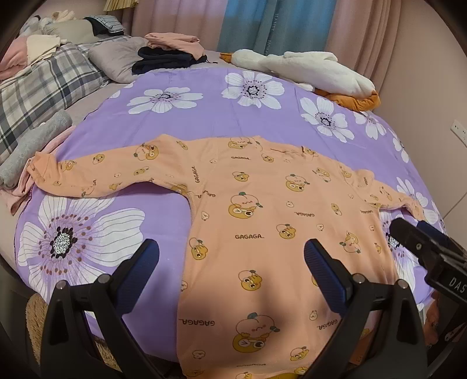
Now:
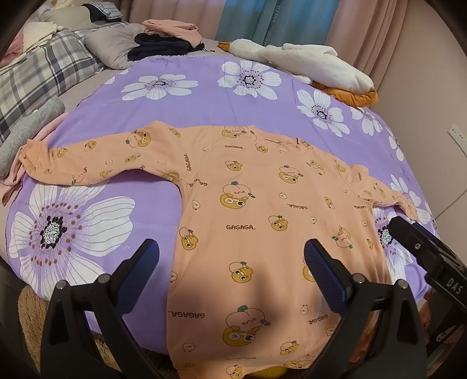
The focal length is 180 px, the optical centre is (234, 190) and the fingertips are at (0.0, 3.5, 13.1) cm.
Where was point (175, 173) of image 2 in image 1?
[184, 185]
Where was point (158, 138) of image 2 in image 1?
[165, 151]
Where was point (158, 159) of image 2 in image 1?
[166, 171]
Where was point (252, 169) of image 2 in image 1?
[259, 179]
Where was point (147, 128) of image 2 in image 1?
[154, 141]
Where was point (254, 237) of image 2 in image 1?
[262, 245]
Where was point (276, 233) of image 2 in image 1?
[284, 241]
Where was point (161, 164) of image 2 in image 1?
[169, 177]
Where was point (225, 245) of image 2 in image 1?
[234, 254]
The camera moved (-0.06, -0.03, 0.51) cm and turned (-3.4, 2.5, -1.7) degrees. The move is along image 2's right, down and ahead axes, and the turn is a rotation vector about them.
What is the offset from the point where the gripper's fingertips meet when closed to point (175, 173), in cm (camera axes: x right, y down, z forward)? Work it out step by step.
In image 1: (184, 185)
Lens distortion: small
Corrected for the turn = (184, 185) rotated by (3.4, -2.5, 1.7) degrees = (176, 173)
Disparity in x = 176 - 175 = 1 px, too small to triangulate
Depth: about 22.6 cm
Right of the camera: about -7.7 cm
Down from the camera: about -2.2 cm
Offset = (right, down, depth) - fingertips = (-7.7, -2.2, 22.6) - (0.0, 3.5, 13.1) = (-7.7, -5.7, 9.5) cm
Would the fingertips close on that exact spot? no
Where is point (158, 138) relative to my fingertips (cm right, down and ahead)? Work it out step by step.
In image 1: (165, 151)
Lens distortion: small
Corrected for the turn = (165, 151) rotated by (3.4, -2.5, 1.7) degrees = (156, 137)
Disparity in x = 156 - 158 = -2 px, too small to triangulate
Depth: about 27.0 cm
Right of the camera: about -12.6 cm
Down from the camera: about -8.7 cm
Offset = (right, down, depth) - fingertips = (-12.6, -8.7, 27.0) - (0.0, 3.5, 13.1) = (-12.6, -12.2, 13.9) cm
Would the fingertips close on that exact spot? no
